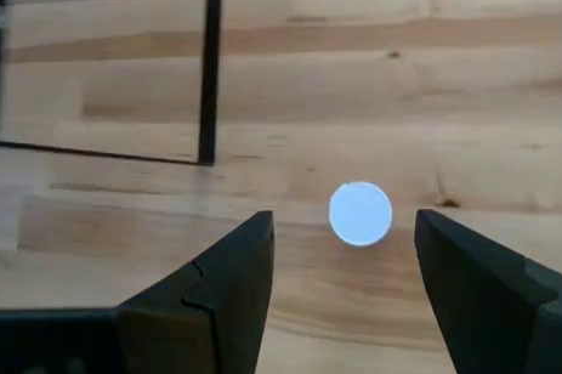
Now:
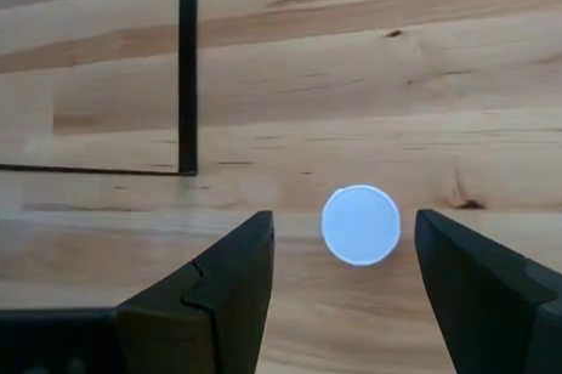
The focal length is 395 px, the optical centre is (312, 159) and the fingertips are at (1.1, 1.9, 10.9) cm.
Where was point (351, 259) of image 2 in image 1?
[351, 240]
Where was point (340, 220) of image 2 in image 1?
[344, 209]
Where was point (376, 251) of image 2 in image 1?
[372, 236]
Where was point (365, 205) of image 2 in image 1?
[365, 198]
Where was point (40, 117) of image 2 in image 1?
[70, 104]
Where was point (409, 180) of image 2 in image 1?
[400, 180]
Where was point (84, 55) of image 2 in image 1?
[114, 52]
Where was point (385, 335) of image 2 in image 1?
[377, 310]
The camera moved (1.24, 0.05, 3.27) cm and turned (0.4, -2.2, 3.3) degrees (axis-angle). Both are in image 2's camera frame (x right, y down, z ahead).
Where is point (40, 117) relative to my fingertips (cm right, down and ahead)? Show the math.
Match in image 1: (70, 104)
Lens distortion: small
With the camera's turn undone = (70, 104) rotated by (-0.4, 2.2, -3.3) degrees = (88, 121)
Disparity in x = 88 - 40 = 48 px
Pixels from centre = 88 - 312 = -224 px
Depth = (focal length * move right - pixels from centre * move ahead) / disparity = (395 * 1.24 - (-224) * 3.27) / 48 = (489.8 - (-732.48)) / 48 = 1222.28 / 48 = 25.5 cm
Right of the camera ≈ -17.8 cm
Down from the camera ≈ -2.8 cm
Offset = (right, down, depth) - fingertips = (-17.8, -2.8, 25.5) - (1.1, 1.9, 10.9) = (-18.9, -4.7, 14.6) cm
Is that point where the fingertips would close? no
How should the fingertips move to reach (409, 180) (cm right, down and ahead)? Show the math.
Match in image 1: (400, 180)
Lens distortion: small
With the camera's turn undone = (400, 180) rotated by (-0.4, 2.2, -3.3) degrees = (417, 177)
Disparity in x = 417 - 409 = 8 px, too small to triangulate
Depth ≈ 19.2 cm
Right of the camera = (x - centre x) * depth / focal length = (409 - 312) * 19.2 / 395 = 4.7 cm
Down from the camera = (y - centre y) * depth / focal length = (180 - 159) * 19.2 / 395 = 1.0 cm
Offset = (right, down, depth) - fingertips = (4.7, 1.0, 19.2) - (1.1, 1.9, 10.9) = (3.6, -0.9, 8.3) cm
Is that point where the fingertips would close? no
